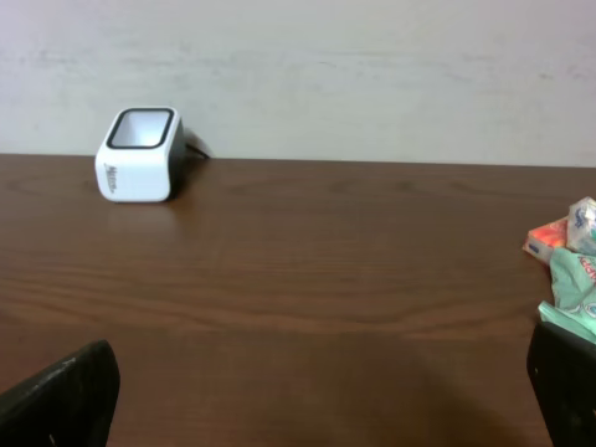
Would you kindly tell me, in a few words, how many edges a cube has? 12 edges
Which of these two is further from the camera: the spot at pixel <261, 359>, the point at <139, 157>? The point at <139, 157>.
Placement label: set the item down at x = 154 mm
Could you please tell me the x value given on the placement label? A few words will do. 154 mm
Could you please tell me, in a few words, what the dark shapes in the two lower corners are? The gripper's fingers
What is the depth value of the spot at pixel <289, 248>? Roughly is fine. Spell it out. Forty-one centimetres.
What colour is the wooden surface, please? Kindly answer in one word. Brown
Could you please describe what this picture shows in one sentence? A dark brown wooden surface against a pale wall holds a white box-like object on the left and a few colourful packets on the right, with black gripper fingers in the lower corners.
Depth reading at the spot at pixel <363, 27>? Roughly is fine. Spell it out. Fifty-one centimetres.
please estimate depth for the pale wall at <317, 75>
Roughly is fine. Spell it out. Fifty-four centimetres.
